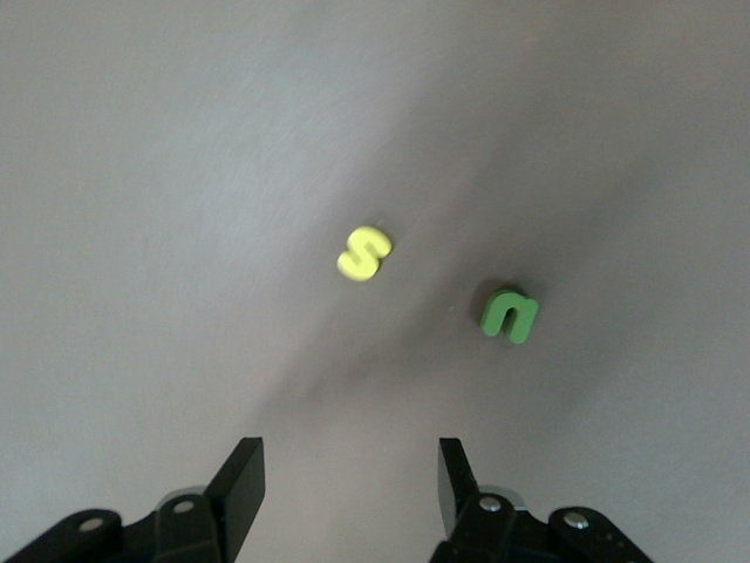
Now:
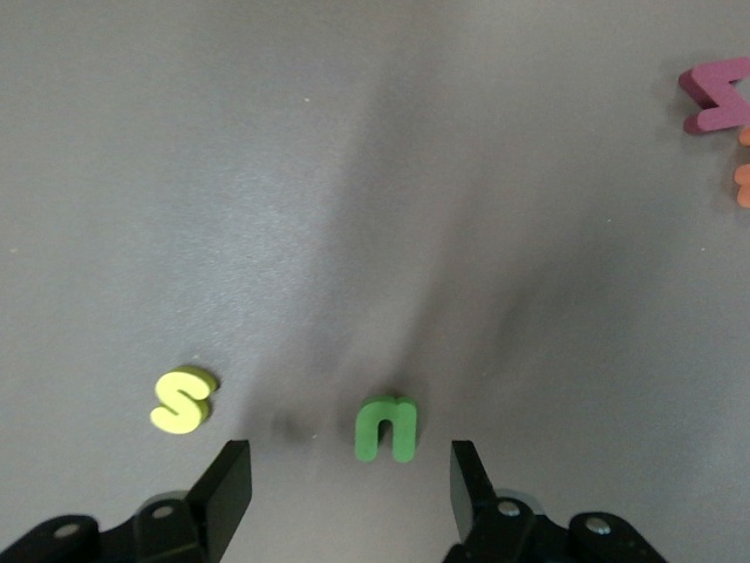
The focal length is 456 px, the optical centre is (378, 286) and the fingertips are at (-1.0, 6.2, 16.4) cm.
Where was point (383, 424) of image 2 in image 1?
[511, 311]
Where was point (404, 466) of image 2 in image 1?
[513, 347]
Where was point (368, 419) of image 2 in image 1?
[501, 304]
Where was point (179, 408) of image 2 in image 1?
[363, 259]
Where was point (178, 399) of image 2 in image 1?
[363, 253]
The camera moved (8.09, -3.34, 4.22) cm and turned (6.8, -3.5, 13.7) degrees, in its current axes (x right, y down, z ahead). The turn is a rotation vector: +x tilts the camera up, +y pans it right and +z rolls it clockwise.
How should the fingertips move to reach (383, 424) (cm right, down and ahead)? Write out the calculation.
In image 1: (511, 311)
Lens distortion: small
With the camera's turn undone = (511, 311) rotated by (-6.8, 3.5, -13.7) degrees = (552, 330)
Parallax in x = 552 - 383 = 169 px
Pixels from centre = 552 - 378 = 174 px
Depth = (focal length × move right - pixels from centre × move ahead) / parallax = (456 × 8.09 - 174 × 4.22) / 169 = (3689.04 - 734.28) / 169 = 2954.76 / 169 = 17.5 cm
Right of the camera = (x - centre x) × depth / focal length = (383 - 378) × 17.5 / 456 = 0.2 cm
Down from the camera = (y - centre y) × depth / focal length = (424 - 286) × 17.5 / 456 = 5.3 cm
From the fingertips = (right, down, depth) - fingertips = (0.2, 5.3, 17.5) - (-1.0, 6.2, 16.4) = (1.2, -0.9, 1.1) cm
Between the fingers? maybe
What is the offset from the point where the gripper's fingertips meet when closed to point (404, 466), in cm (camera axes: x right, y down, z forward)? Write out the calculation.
In image 1: (513, 347)
Lens distortion: small
With the camera's turn undone = (513, 347) rotated by (-6.8, 3.5, -13.7) degrees = (564, 366)
Parallax in x = 564 - 404 = 160 px
Pixels from centre = 564 - 378 = 186 px
Depth = (focal length × move right - pixels from centre × move ahead) / parallax = (456 × 8.09 - 186 × 4.22) / 160 = (3689.04 - 784.92) / 160 = 2904.12 / 160 = 18.2 cm
Right of the camera = (x - centre x) × depth / focal length = (404 - 378) × 18.2 / 456 = 1.0 cm
Down from the camera = (y - centre y) × depth / focal length = (466 - 286) × 18.2 / 456 = 7.2 cm
From the fingertips = (right, down, depth) - fingertips = (1.0, 7.2, 18.2) - (-1.0, 6.2, 16.4) = (2.0, 1.0, 1.8) cm
Between the fingers? no
